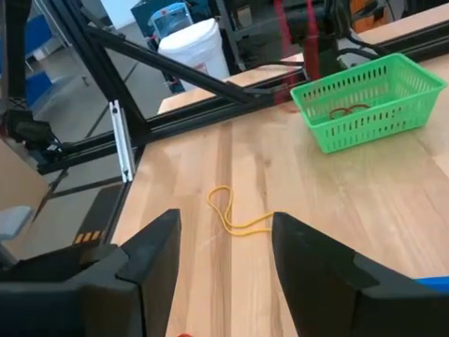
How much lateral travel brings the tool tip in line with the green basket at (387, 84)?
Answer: 26 centimeters right
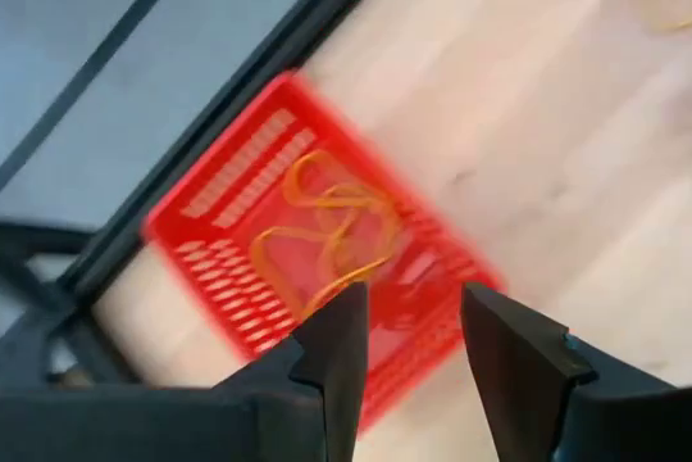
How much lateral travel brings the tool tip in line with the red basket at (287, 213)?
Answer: 7 centimeters left
